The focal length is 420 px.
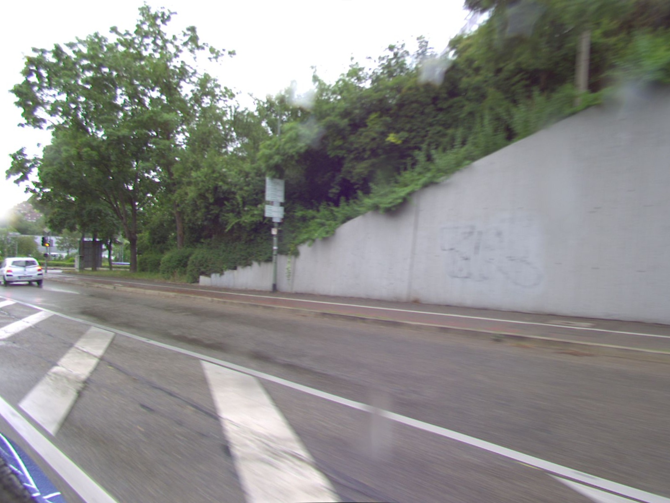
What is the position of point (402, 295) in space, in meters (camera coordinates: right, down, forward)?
(1.88, 1.19, 11.50)

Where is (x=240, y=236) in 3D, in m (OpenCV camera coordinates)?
(-3.79, -0.59, 16.96)

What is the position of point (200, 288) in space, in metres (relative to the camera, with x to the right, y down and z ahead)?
(-6.10, 1.62, 19.27)

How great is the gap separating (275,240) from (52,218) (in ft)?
85.5

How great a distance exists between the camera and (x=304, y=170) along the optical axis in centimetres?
1829

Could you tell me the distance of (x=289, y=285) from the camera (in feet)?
49.0

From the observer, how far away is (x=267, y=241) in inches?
626

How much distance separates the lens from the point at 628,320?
7.75m

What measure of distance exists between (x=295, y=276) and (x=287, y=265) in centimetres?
61

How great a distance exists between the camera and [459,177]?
34.9 ft

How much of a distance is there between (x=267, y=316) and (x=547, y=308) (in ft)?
21.4

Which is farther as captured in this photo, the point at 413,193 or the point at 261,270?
the point at 261,270

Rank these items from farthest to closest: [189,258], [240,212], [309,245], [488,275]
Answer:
[189,258]
[240,212]
[309,245]
[488,275]

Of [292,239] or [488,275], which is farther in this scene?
[292,239]

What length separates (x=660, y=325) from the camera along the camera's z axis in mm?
7396

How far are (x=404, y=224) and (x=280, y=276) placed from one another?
222 inches

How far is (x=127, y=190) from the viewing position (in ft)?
94.3

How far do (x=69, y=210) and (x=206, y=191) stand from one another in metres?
23.4

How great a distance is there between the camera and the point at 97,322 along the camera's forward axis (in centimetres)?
1017

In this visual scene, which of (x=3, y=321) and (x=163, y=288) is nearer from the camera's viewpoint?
(x=3, y=321)

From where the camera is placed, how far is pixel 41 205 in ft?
105

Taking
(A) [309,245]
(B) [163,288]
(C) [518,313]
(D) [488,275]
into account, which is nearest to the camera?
(C) [518,313]

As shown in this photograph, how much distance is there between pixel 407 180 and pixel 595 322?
21.7 feet
